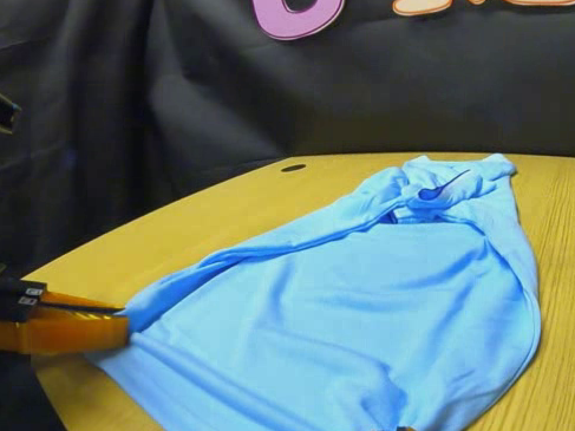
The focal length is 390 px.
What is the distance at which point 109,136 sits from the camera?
39.02 inches

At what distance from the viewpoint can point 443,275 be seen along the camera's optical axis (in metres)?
0.255

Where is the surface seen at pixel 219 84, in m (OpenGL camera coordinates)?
(-0.203, 0.402, -0.965)

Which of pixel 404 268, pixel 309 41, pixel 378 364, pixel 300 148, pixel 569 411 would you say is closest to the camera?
pixel 569 411

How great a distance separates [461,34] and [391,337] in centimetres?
66.2

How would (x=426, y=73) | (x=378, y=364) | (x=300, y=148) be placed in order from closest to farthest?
(x=378, y=364) → (x=426, y=73) → (x=300, y=148)

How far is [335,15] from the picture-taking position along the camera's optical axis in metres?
0.715

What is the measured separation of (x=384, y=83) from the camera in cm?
72.4

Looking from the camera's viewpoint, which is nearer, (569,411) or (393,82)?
(569,411)

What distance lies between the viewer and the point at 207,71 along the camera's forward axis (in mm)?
969

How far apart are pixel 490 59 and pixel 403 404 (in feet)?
2.243

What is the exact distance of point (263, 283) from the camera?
1.000 feet

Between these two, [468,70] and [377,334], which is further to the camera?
[468,70]

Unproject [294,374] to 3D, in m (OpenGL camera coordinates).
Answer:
(0.000, -0.099, -0.194)

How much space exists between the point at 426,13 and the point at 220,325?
2.327ft

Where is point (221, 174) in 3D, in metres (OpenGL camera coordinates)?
(-0.190, 0.134, -1.056)

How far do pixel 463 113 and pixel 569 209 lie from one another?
0.395 m

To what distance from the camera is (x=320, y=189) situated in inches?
22.59

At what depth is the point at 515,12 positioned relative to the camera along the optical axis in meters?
0.509

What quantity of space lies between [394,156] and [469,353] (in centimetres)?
60.3

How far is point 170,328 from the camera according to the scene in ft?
0.906

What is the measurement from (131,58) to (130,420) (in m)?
1.155

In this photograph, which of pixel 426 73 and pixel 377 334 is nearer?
pixel 377 334
